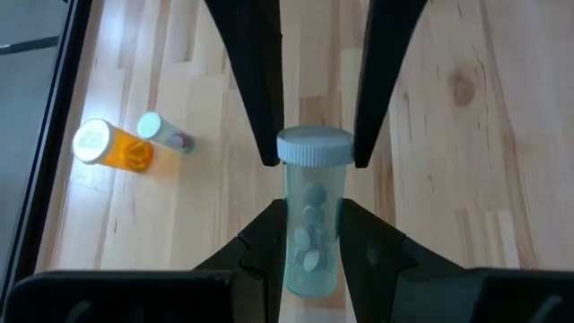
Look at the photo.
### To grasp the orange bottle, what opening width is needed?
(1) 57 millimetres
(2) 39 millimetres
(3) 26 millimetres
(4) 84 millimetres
(2)

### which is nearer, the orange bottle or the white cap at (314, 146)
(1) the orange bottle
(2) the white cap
(2)

